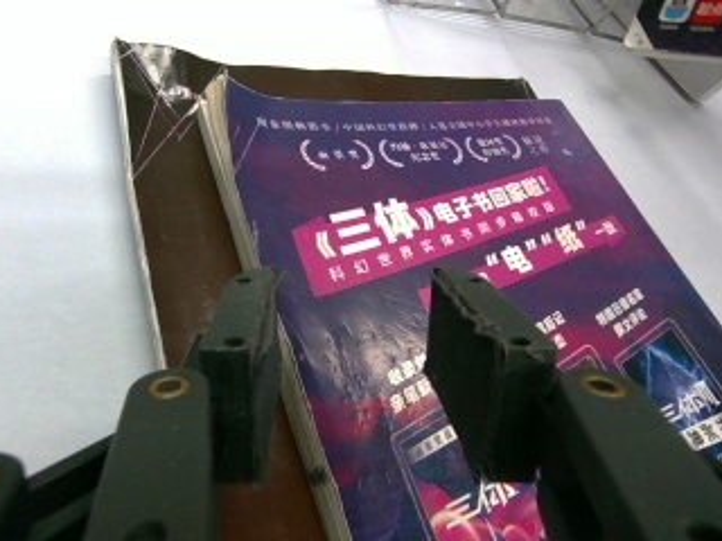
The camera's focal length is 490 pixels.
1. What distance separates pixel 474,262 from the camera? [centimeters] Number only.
17.7
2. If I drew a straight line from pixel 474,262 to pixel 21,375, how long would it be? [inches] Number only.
5.6
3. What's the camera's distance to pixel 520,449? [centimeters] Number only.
7.8
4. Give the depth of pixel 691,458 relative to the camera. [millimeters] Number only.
58
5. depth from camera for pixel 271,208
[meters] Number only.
0.152
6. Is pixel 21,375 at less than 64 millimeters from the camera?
No
